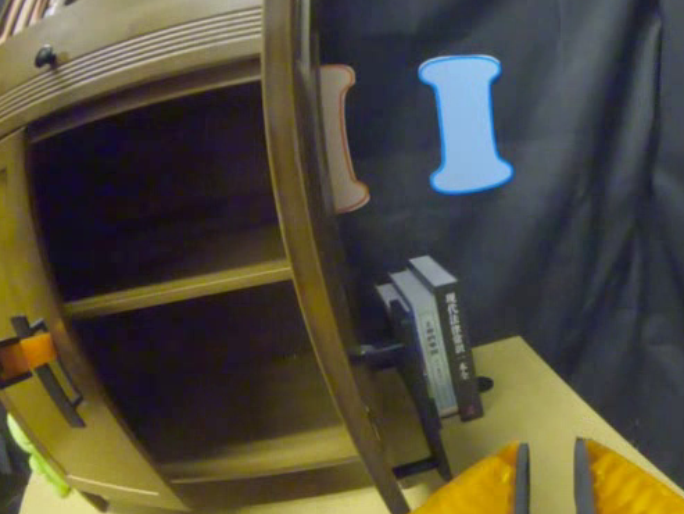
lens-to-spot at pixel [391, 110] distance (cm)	82
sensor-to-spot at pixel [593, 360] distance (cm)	95
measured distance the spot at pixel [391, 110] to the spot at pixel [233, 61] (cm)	49
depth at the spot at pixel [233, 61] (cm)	38
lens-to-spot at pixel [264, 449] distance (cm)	59
